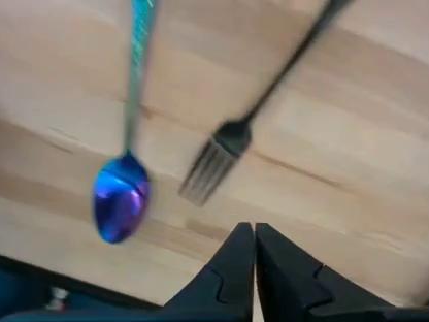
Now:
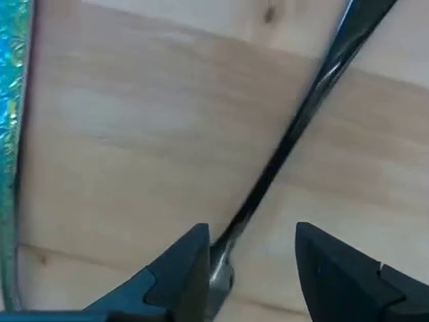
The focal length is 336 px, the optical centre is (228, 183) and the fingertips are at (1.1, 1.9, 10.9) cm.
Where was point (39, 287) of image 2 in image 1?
[145, 136]
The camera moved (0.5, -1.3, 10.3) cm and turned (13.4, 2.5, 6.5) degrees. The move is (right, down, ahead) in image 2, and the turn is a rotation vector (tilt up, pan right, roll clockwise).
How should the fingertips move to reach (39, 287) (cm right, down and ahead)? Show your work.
In image 1: (145, 136)
Lens distortion: small
Without the rotation = (145, 136) rotated by (-13.4, -2.5, -6.5) degrees = (129, 225)
Parallax in x = 129 − 39 = 90 px
Pixels from centre = 129 − 228 = -99 px
Depth = (focal length × move right − pixels from centre × move ahead) ÷ parallax = (336 × 0.5 − (-99) × 10.3) ÷ 90 = (168 − (-1019.7)) ÷ 90 = 1187.7 ÷ 90 = 13.2 cm
Right of the camera = (x − centre x) × depth ÷ focal length = (39 − 228) × 13.2 ÷ 336 = -7.4 cm
Down from the camera = (y − centre y) × depth ÷ focal length = (287 − 183) × 13.2 ÷ 336 = 4.1 cm
From the fingertips = (right, down, depth) − fingertips = (-7.4, 4.1, 13.2) − (1.1, 1.9, 10.9) = (-8.5, 2.2, 2.3) cm
Between the fingers? no
